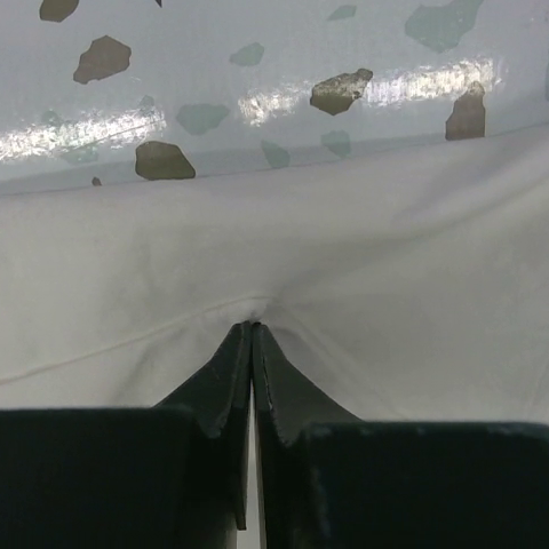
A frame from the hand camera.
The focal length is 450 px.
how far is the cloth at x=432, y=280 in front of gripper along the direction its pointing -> 1 centimetre
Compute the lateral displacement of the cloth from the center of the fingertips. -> 6 centimetres to the right
